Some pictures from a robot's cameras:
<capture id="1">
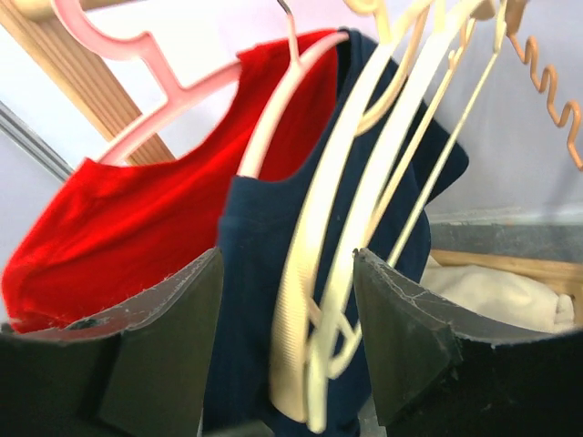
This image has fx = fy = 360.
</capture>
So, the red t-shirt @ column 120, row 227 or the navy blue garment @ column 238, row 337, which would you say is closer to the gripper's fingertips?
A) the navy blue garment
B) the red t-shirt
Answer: A
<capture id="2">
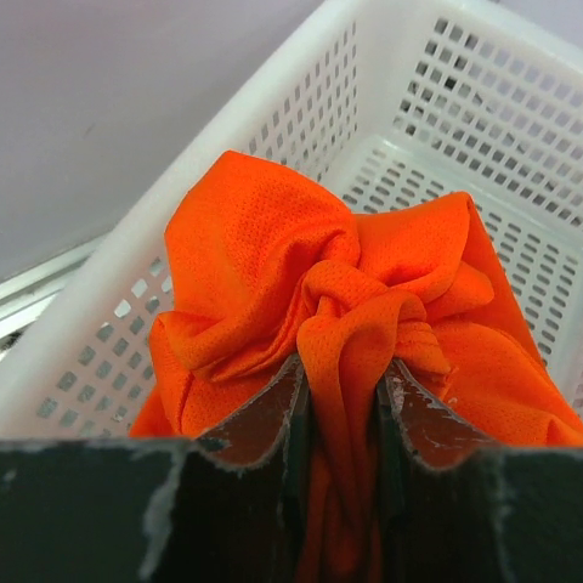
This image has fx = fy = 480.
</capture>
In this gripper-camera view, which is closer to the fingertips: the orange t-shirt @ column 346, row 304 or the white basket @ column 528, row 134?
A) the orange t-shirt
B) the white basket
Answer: A
